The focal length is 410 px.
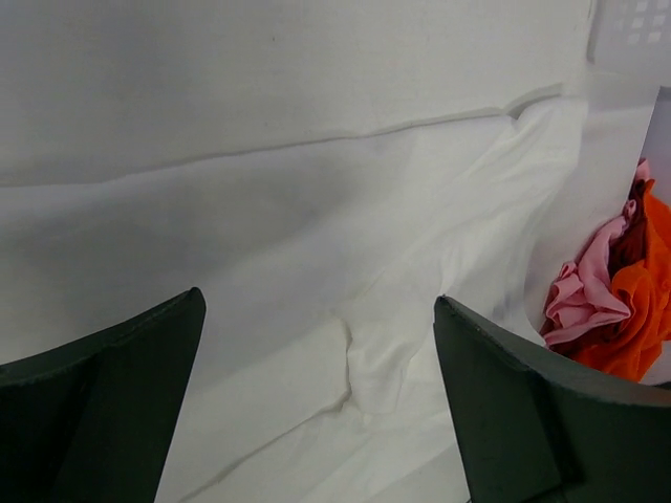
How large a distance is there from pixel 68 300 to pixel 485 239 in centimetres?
26.7

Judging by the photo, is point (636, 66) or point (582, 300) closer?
point (636, 66)

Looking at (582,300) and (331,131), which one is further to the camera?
(582,300)

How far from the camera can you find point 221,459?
211 mm

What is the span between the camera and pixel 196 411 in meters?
0.191

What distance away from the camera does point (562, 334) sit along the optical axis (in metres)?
0.455

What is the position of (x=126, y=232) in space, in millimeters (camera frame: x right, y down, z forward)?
(-75, -8, 147)

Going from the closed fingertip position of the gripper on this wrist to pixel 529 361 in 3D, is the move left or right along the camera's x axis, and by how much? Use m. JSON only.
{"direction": "right", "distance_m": 0.048}

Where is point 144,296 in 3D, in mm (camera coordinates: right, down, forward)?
(-73, 16, 158)

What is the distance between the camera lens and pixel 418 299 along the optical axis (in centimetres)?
27.7

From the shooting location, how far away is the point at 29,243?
0.424 ft

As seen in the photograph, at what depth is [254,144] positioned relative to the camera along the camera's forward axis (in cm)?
16.9

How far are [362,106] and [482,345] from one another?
5.45 inches

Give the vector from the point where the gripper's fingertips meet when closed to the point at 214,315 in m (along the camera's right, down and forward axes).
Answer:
(-0.047, 0.010, 0.031)

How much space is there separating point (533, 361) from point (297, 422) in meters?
0.183

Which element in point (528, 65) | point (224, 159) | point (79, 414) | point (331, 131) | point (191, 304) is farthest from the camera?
point (528, 65)

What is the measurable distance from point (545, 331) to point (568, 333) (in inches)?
0.98

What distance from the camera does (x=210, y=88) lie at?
0.150 meters

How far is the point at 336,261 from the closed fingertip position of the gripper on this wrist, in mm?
70

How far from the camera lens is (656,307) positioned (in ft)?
1.626

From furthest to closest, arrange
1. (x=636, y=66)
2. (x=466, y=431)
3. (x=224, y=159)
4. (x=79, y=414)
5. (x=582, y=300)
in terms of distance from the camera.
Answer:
(x=582, y=300)
(x=636, y=66)
(x=224, y=159)
(x=466, y=431)
(x=79, y=414)

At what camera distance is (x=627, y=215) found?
0.526 metres

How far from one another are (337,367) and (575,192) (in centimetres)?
31.6

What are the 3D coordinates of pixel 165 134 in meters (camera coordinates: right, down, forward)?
(-0.060, -0.043, 0.145)

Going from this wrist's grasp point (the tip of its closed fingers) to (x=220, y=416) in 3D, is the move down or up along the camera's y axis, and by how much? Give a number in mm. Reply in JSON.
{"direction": "down", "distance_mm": 63}

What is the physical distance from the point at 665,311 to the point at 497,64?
462 millimetres

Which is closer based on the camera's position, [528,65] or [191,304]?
[191,304]
